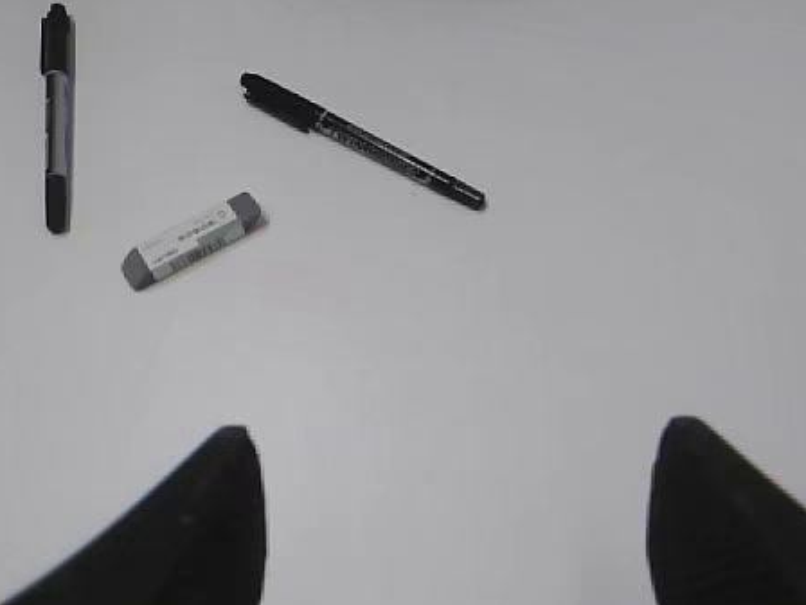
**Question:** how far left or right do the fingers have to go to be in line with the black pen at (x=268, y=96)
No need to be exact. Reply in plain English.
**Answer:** 3 in left, more or less.

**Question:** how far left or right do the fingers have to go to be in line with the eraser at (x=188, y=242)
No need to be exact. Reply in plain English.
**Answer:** 5 in left, more or less.

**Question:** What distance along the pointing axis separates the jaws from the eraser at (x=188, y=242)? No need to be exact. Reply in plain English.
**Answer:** Roughly 11 in.

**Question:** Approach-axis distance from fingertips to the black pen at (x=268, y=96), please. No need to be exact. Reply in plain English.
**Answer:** The black pen at (x=268, y=96) is 13 in ahead.

